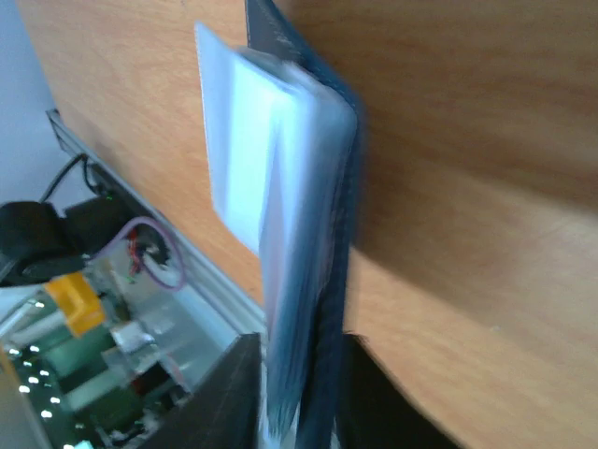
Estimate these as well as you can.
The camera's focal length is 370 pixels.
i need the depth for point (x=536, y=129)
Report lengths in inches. roughly 3.8 inches
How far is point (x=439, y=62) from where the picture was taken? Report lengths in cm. roughly 10.7 centimetres
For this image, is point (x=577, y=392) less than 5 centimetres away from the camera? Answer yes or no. no
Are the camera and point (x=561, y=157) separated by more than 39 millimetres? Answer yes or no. yes
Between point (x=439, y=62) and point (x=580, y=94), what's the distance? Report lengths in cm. roughly 3.7 centimetres
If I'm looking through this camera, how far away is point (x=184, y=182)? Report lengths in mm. roughly 297 millimetres
